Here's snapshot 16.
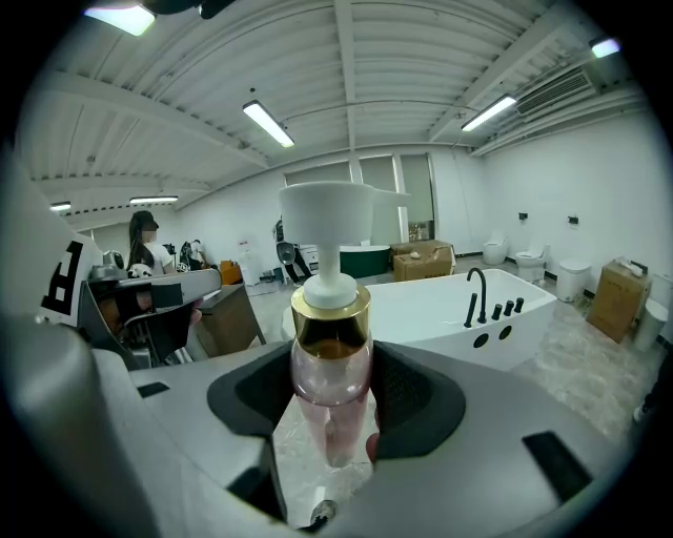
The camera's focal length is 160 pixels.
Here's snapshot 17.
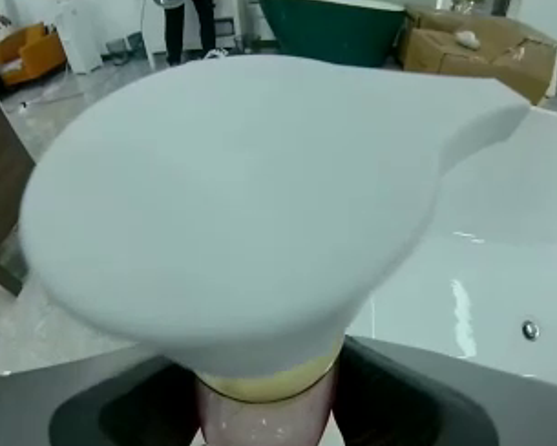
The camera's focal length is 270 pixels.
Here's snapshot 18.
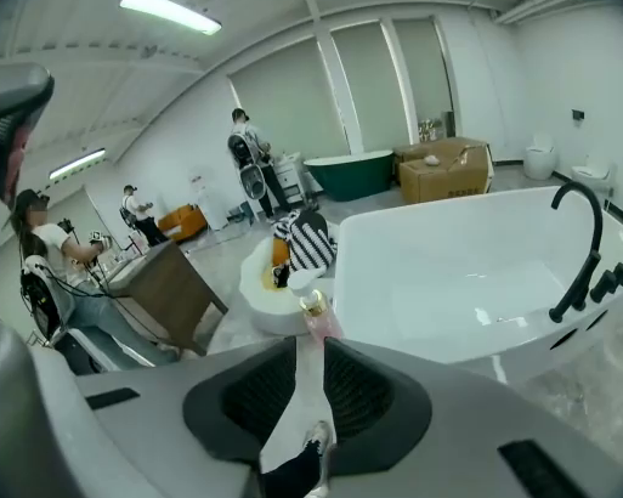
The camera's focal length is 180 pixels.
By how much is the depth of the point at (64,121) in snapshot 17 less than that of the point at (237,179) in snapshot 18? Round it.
1.3 m
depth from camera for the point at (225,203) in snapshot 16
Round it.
3.3 m
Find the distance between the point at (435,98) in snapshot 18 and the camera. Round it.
1.9 m
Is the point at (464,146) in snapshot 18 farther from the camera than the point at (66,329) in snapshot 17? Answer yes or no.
yes
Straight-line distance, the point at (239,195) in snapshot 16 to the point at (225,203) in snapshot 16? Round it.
0.5 m
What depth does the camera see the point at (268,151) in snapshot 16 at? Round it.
2.5 m
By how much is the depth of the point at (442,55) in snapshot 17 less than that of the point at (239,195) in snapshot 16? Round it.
2.1 m
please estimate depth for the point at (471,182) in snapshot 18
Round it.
1.3 m
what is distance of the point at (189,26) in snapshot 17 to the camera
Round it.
2.0 m
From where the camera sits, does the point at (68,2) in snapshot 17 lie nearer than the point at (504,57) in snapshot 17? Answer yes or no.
no
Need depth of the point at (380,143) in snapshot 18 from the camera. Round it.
2.4 m
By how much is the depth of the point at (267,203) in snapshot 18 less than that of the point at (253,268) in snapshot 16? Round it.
0.8 m
